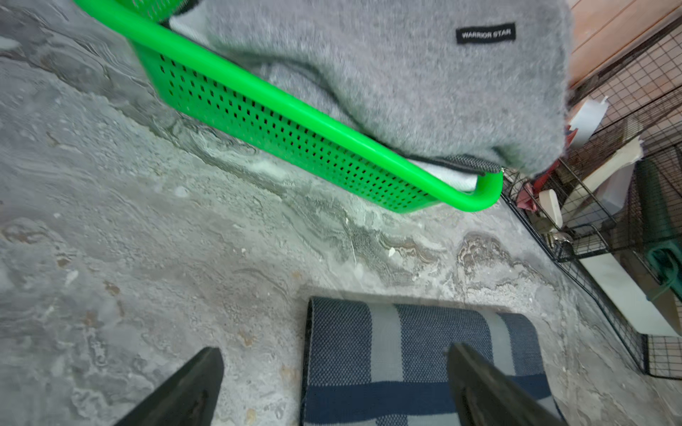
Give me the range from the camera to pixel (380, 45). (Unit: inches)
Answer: Pixel (380, 45) sits about 7.7 inches away.
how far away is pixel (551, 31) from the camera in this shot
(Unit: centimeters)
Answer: It's roughly 19.9 centimeters from the lens.
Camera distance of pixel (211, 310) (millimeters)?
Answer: 182 millimeters or so.
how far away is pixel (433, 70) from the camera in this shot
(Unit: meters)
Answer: 0.202 meters or so.
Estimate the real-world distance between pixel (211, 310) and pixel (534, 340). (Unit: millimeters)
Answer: Roughly 342 millimeters.
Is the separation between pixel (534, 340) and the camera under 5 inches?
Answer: no
